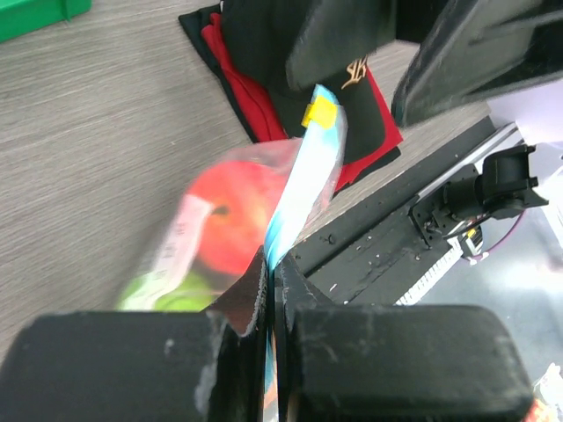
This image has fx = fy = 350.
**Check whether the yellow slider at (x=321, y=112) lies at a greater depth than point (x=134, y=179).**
No.

